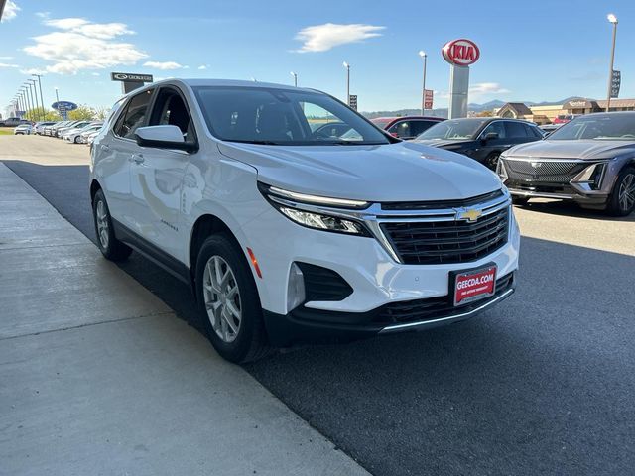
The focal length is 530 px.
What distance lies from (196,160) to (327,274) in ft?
4.44

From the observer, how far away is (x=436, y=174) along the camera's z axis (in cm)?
306

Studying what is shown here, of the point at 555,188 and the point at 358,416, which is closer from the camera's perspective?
the point at 358,416

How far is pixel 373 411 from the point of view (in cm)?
284

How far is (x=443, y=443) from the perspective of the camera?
255 centimetres

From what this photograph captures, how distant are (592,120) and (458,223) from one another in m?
8.13

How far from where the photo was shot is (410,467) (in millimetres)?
2385

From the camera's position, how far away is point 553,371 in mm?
3266

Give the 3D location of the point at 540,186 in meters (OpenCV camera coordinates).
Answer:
(3.50, -0.80, 8.37)

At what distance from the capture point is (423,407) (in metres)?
2.87

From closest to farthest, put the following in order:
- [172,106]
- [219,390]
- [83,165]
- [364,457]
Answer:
1. [364,457]
2. [219,390]
3. [172,106]
4. [83,165]

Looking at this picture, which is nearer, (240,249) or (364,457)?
(364,457)

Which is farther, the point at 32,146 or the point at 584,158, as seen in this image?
the point at 32,146

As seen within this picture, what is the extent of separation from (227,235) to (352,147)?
1.14m

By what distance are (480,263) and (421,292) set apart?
485 mm

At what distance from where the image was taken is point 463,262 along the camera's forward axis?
115 inches

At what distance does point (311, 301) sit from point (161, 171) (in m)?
1.86

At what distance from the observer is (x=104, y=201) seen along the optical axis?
18.0ft

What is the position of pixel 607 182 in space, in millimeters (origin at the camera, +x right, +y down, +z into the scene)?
(4297, -815, 7875)

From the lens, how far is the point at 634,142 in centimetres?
839

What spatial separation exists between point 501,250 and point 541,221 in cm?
529

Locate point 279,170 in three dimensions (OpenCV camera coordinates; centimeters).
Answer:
(-21, -37, 292)

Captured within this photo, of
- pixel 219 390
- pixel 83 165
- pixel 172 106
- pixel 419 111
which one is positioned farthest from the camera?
pixel 419 111
